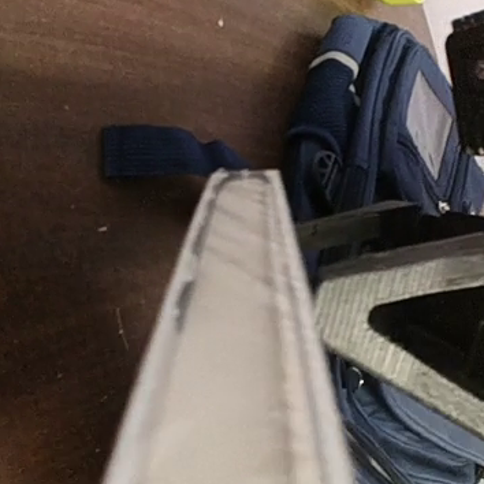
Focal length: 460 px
Width across the loose blue strap at [159, 152], please. Measure in centimeters. Leave out the unit.

2.3

Can you tell how far the loose blue strap at [159, 152] is from the camera (centimeters)? Leave out the unit.

20.1

